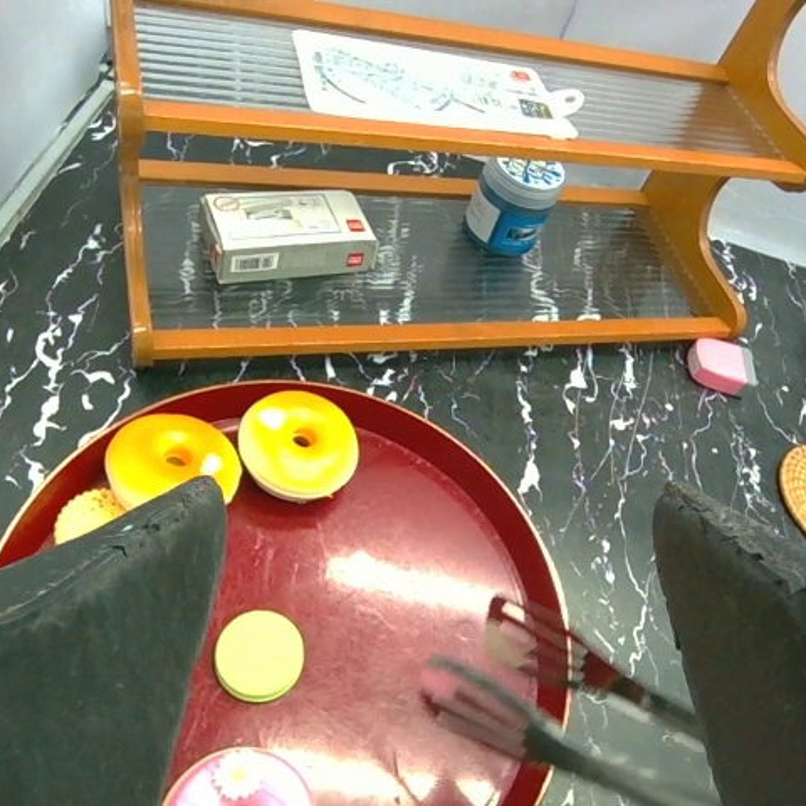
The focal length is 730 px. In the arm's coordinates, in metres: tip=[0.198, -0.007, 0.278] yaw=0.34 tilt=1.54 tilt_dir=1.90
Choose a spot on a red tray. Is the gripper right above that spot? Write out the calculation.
Red tray: pixel (380, 563)
Spot straight below the gripper: (287, 753)
Error right in the picture ≈ 0.043 m
Error up in the picture ≈ 0.113 m
Picture right, in the arm's axes = (cos(yaw), sin(yaw)) = (cos(0.34), sin(0.34)) = (0.943, 0.333)
Picture up, in the arm's axes = (-sin(yaw), cos(yaw)) = (-0.333, 0.943)
Move = error right · picture right + error up · picture up = 0.043 · (0.943, 0.333) + 0.113 · (-0.333, 0.943) = (0.003, 0.121) m
New position = tip + move = (0.198, -0.007) + (0.003, 0.121) = (0.201, 0.114) m
Length of the move = √(0.003² + 0.121²) = 0.121 m
Lined up (within 0.02 m)? 0.121 ≥ 0.02, so no
